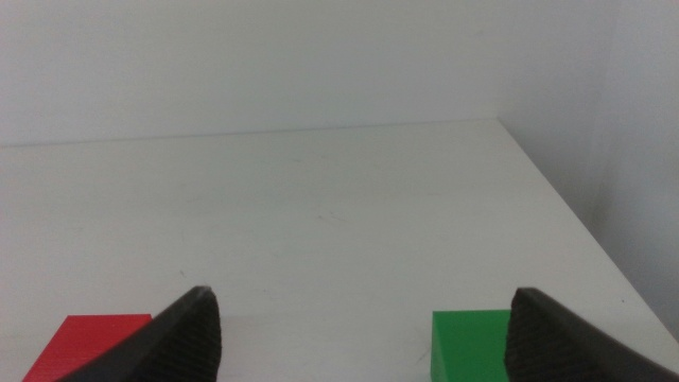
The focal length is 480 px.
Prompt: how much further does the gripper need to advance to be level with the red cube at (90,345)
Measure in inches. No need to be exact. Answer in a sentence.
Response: Along the tool axis, the red cube at (90,345) sits beyond the tool tip by 4 in.

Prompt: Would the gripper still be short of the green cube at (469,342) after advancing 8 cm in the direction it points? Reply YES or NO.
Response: YES.

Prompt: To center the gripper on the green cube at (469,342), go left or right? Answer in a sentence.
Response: The green cube at (469,342) lies to the gripper's right.

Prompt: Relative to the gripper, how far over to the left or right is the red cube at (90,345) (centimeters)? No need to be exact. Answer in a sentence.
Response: Lining my fingers up with the red cube at (90,345) takes a sideways move of 14 cm left.

